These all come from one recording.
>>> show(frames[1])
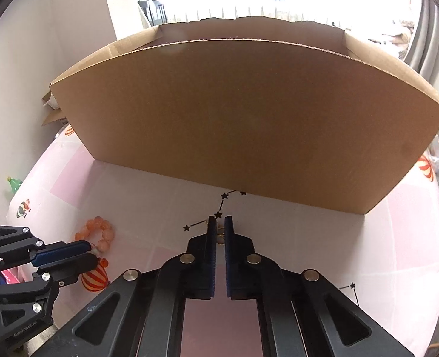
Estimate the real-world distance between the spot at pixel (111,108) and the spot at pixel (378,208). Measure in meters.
approximately 0.258 metres

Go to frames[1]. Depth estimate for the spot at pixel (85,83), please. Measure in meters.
approximately 0.104 metres

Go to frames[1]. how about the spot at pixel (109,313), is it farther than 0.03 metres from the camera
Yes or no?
yes

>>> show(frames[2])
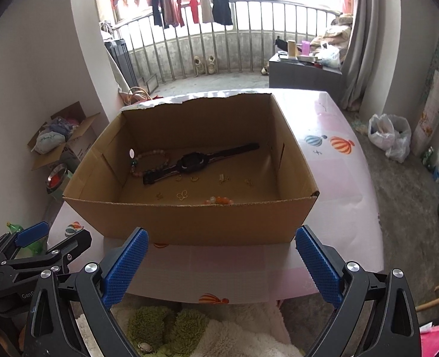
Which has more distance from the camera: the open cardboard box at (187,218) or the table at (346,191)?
the table

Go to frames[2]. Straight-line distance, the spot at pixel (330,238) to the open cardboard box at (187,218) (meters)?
approximately 0.199 metres

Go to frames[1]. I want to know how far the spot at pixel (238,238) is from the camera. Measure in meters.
approximately 0.101 metres

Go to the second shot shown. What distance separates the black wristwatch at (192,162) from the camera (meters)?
approximately 0.327 metres

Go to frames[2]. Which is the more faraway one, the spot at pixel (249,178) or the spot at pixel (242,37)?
the spot at pixel (242,37)

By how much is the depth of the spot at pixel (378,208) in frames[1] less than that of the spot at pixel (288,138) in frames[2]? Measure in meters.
0.086 metres

